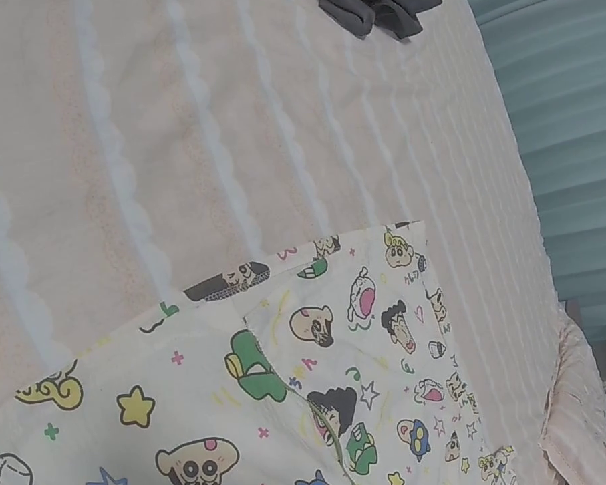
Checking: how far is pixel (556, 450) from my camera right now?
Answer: 60.9 cm
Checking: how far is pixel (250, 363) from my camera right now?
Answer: 20.7 cm
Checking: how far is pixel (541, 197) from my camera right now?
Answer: 131.8 cm
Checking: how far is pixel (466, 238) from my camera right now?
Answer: 54.4 cm
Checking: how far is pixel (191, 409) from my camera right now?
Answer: 19.5 cm
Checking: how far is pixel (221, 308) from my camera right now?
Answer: 21.2 cm
